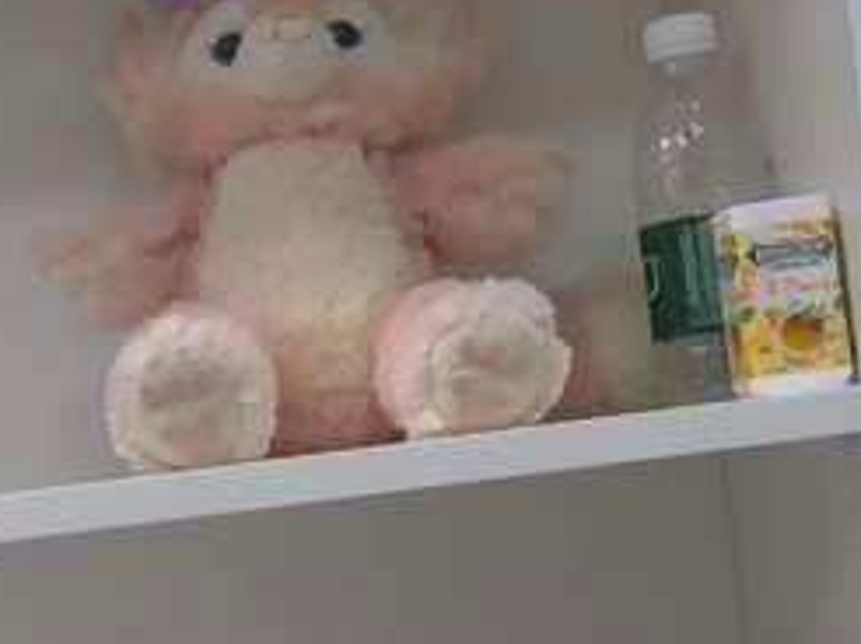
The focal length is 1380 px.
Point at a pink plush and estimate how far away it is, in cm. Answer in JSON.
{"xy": [285, 92], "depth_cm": 64.3}
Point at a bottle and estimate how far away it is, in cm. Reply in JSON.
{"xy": [698, 152], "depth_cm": 62.4}
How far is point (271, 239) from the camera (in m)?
0.63
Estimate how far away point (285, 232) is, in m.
0.63
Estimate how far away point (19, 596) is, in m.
0.77
